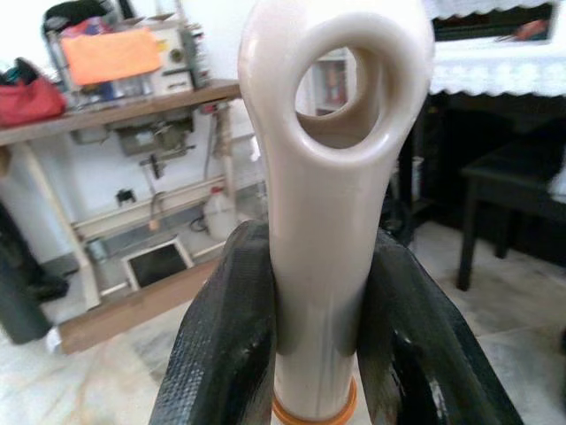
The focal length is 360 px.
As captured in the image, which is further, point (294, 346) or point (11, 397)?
point (11, 397)

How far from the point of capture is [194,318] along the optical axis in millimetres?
66

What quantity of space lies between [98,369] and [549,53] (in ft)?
4.706

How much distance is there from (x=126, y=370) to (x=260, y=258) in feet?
3.796

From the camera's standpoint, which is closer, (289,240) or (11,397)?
(289,240)

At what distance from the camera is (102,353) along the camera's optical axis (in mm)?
1094

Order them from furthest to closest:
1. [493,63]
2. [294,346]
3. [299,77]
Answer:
[493,63]
[294,346]
[299,77]

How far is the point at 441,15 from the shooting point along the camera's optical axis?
47.06 inches

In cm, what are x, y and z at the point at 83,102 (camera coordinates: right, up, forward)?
(-69.1, 36.3, 120.1)

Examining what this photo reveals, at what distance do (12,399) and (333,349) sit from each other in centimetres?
129.8

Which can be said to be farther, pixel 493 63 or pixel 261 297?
pixel 493 63

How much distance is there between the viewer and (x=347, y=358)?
0.267 feet

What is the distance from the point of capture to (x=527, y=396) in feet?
2.758

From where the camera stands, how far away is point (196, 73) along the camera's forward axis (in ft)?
4.118

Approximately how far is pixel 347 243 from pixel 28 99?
1.254 m

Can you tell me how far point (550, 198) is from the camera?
32.51 inches

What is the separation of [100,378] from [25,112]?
0.789m

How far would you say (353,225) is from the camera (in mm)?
61

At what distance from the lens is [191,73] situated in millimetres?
1255

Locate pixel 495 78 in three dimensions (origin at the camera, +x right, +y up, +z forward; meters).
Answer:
(0.521, 0.331, 0.900)

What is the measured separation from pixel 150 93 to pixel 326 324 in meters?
1.339

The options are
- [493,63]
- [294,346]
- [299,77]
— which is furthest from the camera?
[493,63]

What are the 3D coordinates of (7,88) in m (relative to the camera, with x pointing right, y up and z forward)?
(-0.770, 0.330, 0.977)
